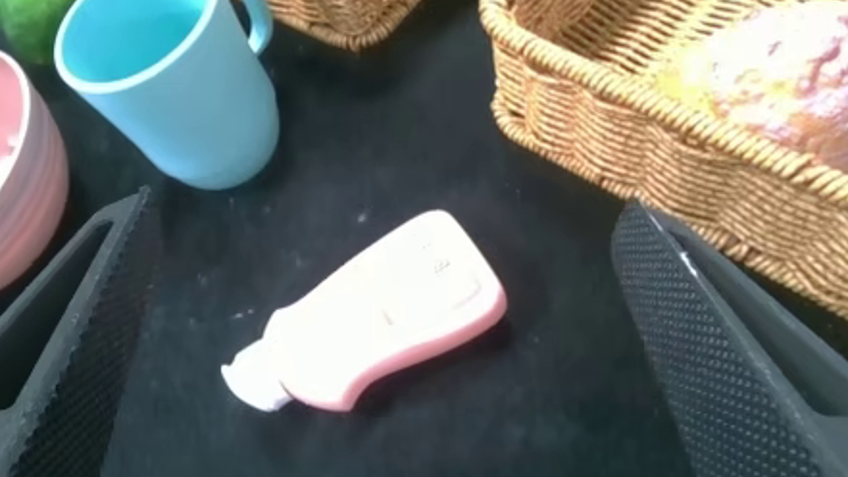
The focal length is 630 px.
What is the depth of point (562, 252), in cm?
26.2
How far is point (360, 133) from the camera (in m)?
0.32
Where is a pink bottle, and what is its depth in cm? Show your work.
Pixel: (414, 297)
Edge pixels: (250, 403), (479, 254)
Size in pixels = sqrt((479 - 250)^2 + (403 - 254)^2) = 273 px
Physical size ≈ 10.9 cm
Distance = focal length * physical size / size in pixels = 630 * 10.9 / 273 = 25.2 cm
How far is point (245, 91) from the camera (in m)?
0.29
